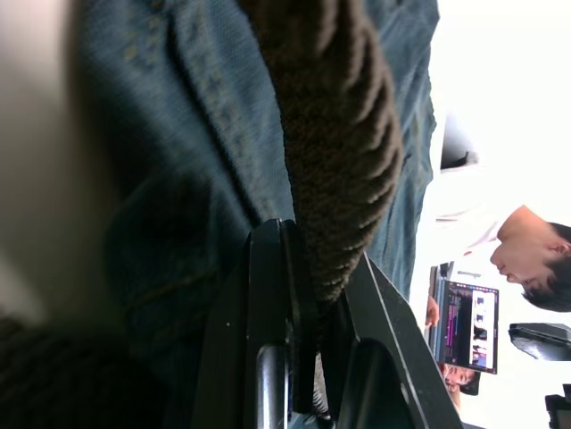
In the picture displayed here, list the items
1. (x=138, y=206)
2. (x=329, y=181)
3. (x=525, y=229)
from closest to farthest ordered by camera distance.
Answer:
1. (x=329, y=181)
2. (x=138, y=206)
3. (x=525, y=229)

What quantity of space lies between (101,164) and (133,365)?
4.4cm

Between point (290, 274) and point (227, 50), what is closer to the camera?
point (290, 274)

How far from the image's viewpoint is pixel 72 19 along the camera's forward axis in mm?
67

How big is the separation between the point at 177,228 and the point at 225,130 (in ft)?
0.107

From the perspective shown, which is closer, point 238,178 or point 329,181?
point 329,181

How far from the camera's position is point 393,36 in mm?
229

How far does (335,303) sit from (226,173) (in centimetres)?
5.1

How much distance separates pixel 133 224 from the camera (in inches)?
3.02

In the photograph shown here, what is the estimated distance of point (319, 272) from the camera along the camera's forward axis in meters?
0.062

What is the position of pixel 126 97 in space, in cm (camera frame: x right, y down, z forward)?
(-3.4, -2.4, 7.4)

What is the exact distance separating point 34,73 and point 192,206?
4.0 cm

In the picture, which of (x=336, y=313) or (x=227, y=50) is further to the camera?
(x=227, y=50)

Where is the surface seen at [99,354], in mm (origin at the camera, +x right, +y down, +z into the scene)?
(-38, 29, 72)

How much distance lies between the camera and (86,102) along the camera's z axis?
7.0 centimetres

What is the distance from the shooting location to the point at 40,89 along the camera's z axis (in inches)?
2.53

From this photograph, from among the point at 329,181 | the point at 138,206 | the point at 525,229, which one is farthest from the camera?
the point at 525,229

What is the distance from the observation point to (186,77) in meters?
0.086

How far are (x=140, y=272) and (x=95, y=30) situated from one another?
0.164 feet

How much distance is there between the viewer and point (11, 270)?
65 millimetres

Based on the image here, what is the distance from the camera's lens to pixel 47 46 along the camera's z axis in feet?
0.211

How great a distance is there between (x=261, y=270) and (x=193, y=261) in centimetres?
2.4

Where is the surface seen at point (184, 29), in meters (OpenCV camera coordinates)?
(-0.024, -0.044, 0.084)
